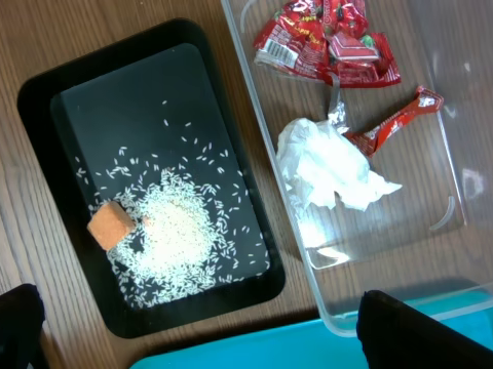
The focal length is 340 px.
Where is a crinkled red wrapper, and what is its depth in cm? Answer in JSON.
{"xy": [295, 37], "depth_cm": 29.9}
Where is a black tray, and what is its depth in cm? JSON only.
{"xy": [93, 111], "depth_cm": 33.9}
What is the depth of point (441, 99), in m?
0.301
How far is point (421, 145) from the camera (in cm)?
31.9
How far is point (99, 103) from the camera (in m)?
0.337
